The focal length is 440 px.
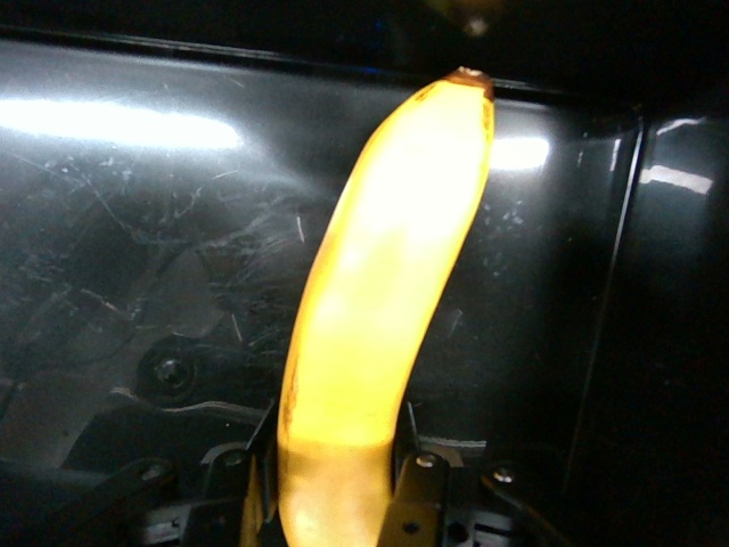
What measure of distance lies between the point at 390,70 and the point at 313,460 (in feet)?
0.395

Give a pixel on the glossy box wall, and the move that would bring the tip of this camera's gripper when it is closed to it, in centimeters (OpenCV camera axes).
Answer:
(137, 125), offset (-6.6, -11.3, -2.0)

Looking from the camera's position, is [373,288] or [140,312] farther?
[140,312]

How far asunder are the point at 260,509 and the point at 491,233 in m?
0.109

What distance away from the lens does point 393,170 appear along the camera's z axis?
108mm

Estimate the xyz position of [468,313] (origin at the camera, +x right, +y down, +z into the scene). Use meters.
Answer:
(0.035, 0.012, 0.154)

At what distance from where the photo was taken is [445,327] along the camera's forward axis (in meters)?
0.155

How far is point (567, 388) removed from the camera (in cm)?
15.8

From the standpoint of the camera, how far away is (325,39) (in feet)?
0.419

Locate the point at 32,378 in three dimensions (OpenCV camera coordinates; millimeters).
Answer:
(-123, 37, 161)

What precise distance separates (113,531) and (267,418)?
2.27 inches

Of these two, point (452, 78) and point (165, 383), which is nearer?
point (452, 78)

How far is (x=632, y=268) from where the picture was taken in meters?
0.142

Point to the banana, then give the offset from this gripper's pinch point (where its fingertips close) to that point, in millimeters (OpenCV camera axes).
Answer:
(387,298), offset (15, -57, -52)

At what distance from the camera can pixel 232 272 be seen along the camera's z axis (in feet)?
0.502

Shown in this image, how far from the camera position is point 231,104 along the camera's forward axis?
14.3 centimetres

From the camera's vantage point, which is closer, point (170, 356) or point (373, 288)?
point (373, 288)

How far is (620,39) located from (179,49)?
5.06 inches

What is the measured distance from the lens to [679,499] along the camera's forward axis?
0.120 m
